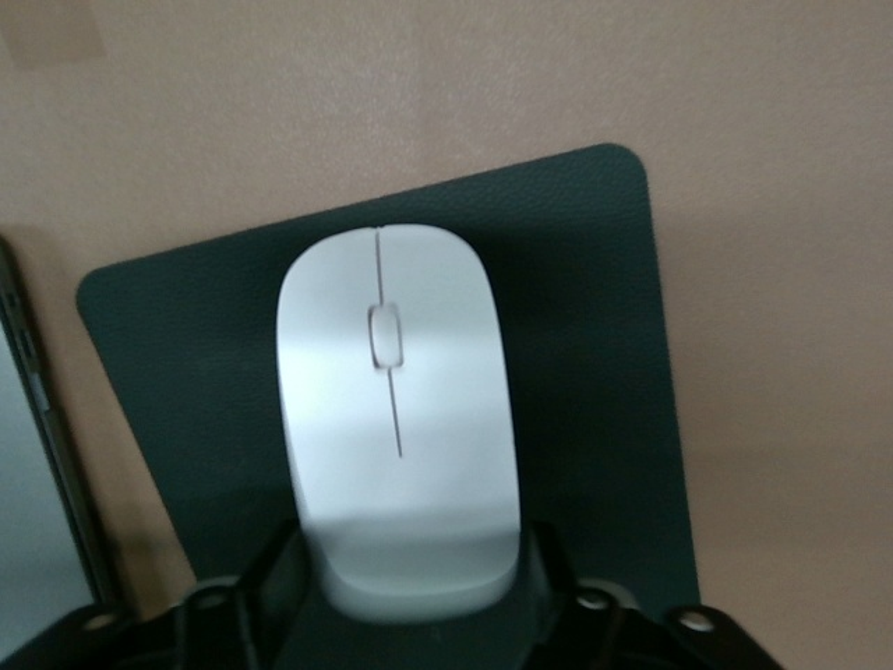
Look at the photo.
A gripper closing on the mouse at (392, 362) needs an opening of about 5.7 cm.
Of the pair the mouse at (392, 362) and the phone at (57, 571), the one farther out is the phone.
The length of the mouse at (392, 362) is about 10.5 cm.
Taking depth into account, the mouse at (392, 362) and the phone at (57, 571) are 13.0 cm apart.
